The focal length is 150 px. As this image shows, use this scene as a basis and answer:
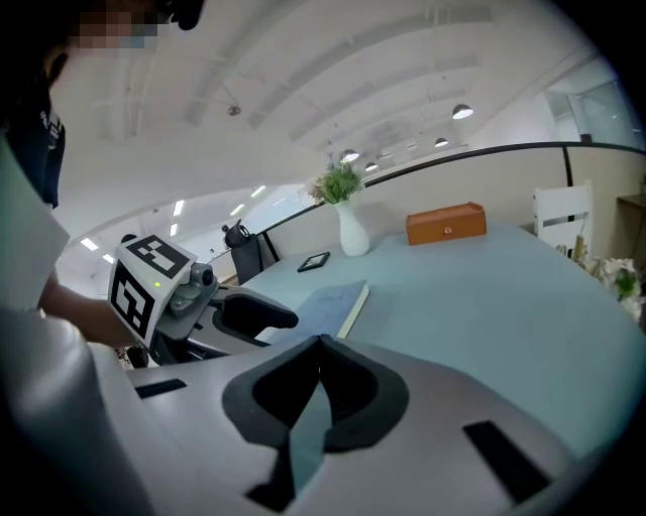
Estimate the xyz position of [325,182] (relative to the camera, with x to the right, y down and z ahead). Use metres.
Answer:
(0.013, -0.253, 0.456)

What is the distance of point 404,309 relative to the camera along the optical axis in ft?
0.747

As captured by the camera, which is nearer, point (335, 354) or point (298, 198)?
point (335, 354)

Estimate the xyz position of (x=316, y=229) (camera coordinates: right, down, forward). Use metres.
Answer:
(-0.029, -0.184, 0.857)

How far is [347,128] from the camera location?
11.796 ft

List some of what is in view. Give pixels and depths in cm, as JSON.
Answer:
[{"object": "book", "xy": [338, 299], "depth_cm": 30.0}]

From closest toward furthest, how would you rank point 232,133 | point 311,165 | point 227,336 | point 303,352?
point 303,352
point 227,336
point 232,133
point 311,165

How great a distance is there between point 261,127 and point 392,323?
14.834ft

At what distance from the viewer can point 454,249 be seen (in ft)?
1.055

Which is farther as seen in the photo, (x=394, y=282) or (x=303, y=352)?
(x=394, y=282)

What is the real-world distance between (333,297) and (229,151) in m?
3.570

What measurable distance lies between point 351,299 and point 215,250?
18.300ft

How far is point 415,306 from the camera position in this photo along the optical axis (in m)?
0.222

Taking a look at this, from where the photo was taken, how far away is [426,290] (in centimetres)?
24.3

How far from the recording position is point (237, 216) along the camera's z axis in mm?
4778

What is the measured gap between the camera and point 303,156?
3.933 m

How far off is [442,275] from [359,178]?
0.360 meters

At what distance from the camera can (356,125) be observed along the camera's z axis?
138.70 inches
